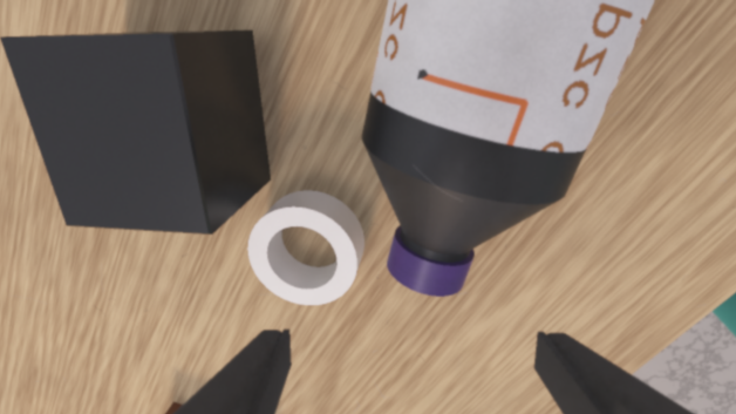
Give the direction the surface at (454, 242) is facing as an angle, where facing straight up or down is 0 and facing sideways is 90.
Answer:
Approximately 36°
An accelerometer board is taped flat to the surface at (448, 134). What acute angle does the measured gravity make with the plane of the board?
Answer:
Approximately 75°
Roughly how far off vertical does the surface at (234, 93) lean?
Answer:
Approximately 0°
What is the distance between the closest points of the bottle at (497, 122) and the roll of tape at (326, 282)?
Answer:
Approximately 19 millimetres
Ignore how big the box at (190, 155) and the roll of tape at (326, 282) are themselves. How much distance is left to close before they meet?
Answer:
Approximately 10 millimetres
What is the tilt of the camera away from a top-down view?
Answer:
Approximately 25°
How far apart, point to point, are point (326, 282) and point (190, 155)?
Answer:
Approximately 85 millimetres
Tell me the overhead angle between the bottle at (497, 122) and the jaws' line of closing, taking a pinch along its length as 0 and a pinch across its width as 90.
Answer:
Approximately 78°
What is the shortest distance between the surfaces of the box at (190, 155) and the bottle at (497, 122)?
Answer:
Approximately 49 millimetres
